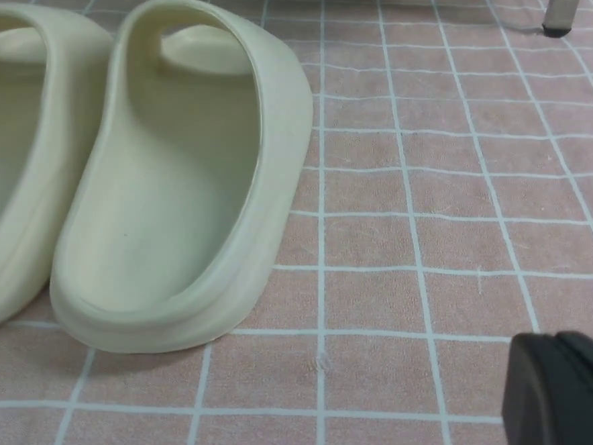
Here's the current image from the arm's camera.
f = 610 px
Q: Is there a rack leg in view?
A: yes
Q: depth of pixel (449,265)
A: 0.305 m
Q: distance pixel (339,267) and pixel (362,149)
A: 0.103 m
